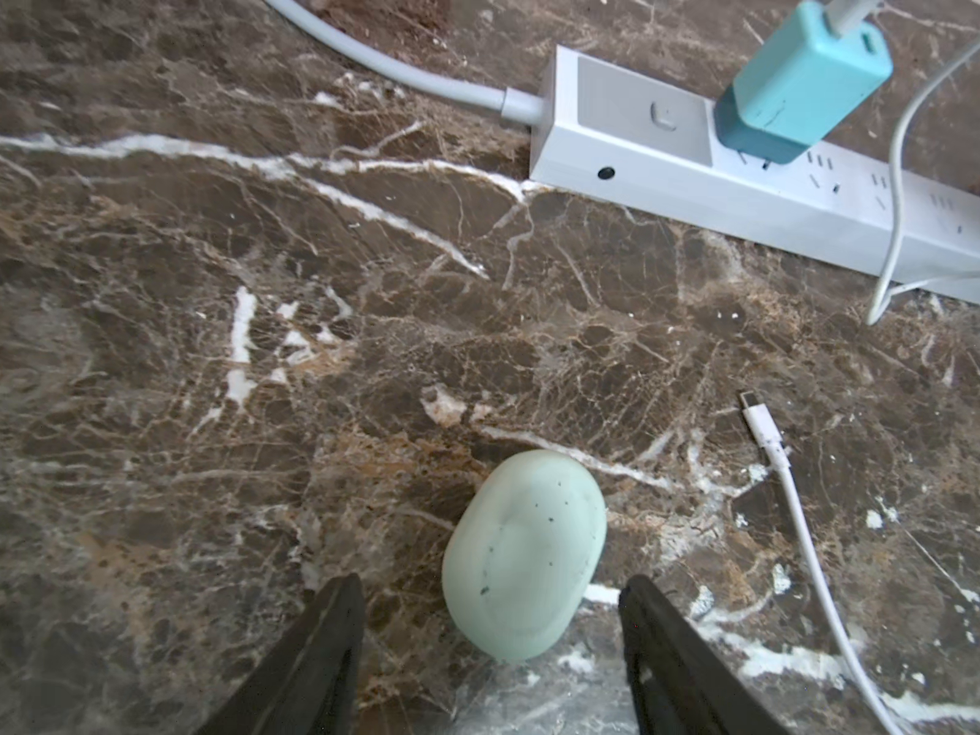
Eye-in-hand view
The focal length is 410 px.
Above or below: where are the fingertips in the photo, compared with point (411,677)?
In the photo, the fingertips are above point (411,677).

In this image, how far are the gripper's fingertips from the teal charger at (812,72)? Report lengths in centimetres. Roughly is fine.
20 cm from the fingertips.

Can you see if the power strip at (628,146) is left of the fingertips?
No.

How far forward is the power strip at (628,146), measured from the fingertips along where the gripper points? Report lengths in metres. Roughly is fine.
The power strip at (628,146): 0.13 m.

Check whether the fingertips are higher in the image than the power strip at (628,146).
No.

